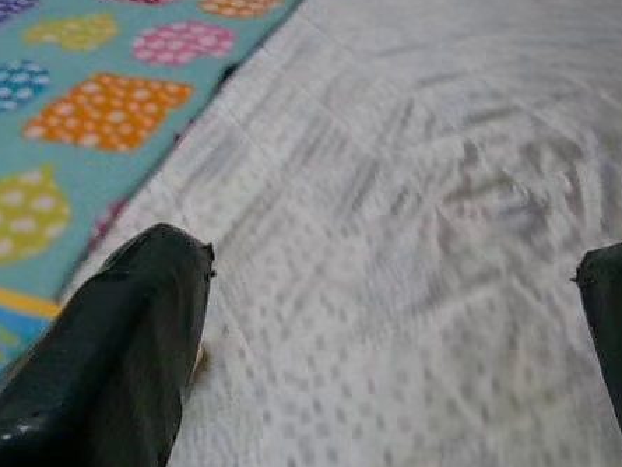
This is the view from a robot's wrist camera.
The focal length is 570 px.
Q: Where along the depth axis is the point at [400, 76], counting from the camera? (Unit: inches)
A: Approx. 26.0 in
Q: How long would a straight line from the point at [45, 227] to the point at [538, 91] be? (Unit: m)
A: Approx. 0.520 m
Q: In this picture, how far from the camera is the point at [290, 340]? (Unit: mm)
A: Approx. 389 mm
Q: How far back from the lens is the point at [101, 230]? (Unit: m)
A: Approx. 0.479 m
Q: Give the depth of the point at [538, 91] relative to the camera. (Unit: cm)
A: Approx. 63.0 cm
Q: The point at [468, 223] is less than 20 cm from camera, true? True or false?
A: False
